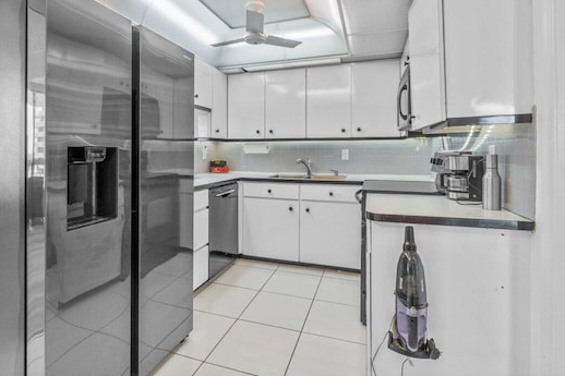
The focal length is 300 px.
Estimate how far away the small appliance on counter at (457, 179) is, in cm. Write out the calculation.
Opposite edges: (431, 169), (484, 169)
Real size ≈ 30.7 cm
Size in the image = 484 - 431 = 53 px
Distance from the camera = focal length × real size / size in the image = 300 × 30.7 / 53 = 173.8 cm
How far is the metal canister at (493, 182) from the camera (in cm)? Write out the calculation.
Opposite edges: (492, 153), (491, 210)
Real size ≈ 28.1 cm
Size in the image = √((492 - 491)² + (210 - 153)²) = 57 px
Distance from the camera = focal length × real size / size in the image = 300 × 28.1 / 57 = 147.9 cm
